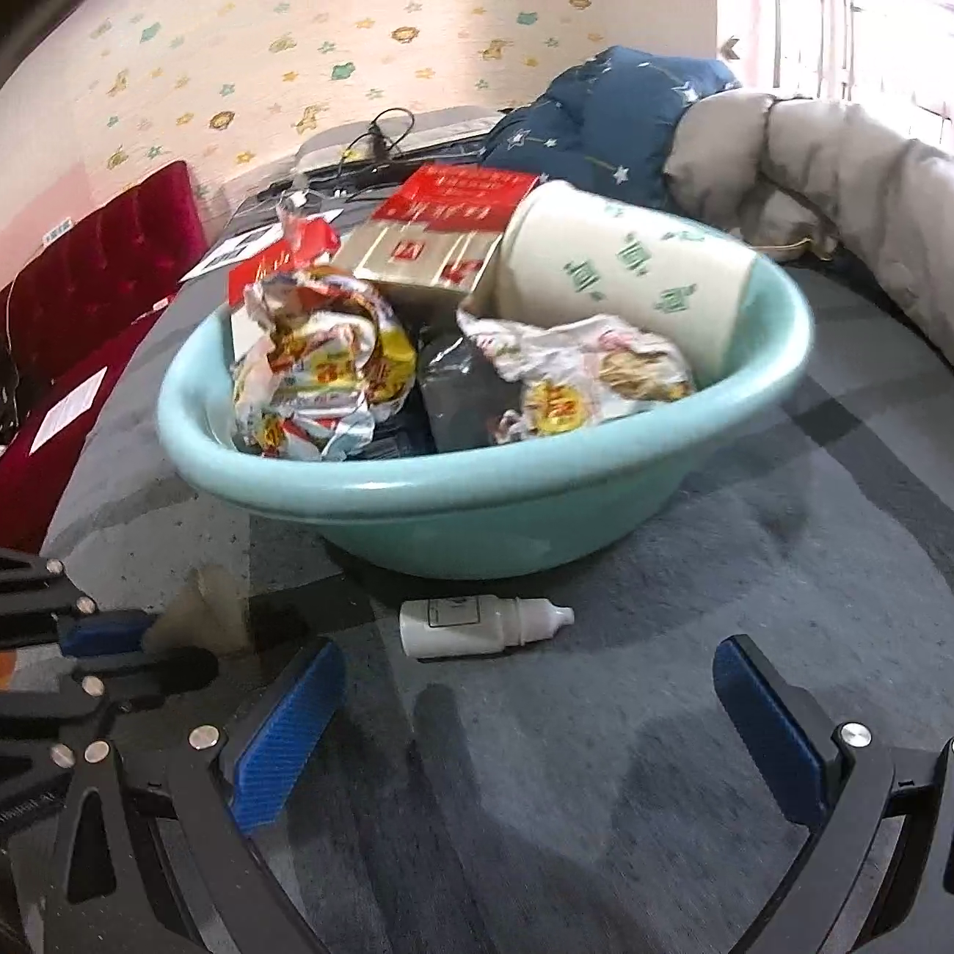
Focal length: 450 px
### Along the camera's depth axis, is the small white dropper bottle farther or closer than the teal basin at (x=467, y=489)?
farther

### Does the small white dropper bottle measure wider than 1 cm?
yes

